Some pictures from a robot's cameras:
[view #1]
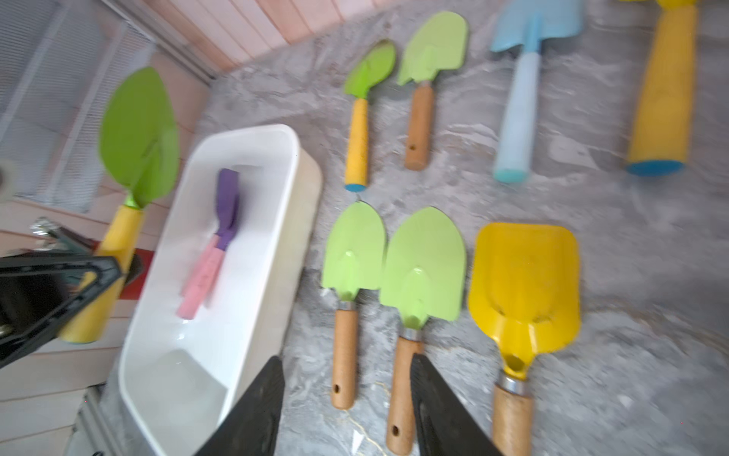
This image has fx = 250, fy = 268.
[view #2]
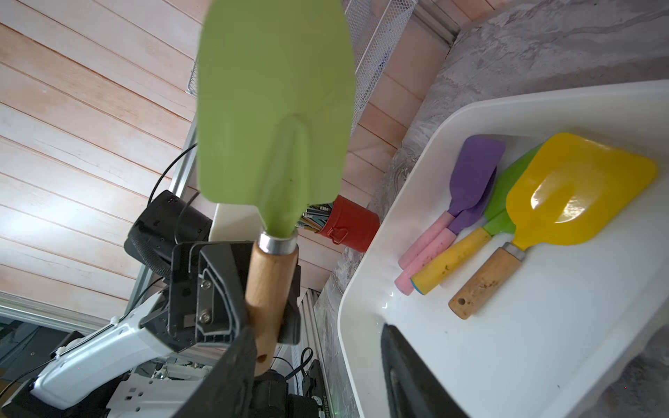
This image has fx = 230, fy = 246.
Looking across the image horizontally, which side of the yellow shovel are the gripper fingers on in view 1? left
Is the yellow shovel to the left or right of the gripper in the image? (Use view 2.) right
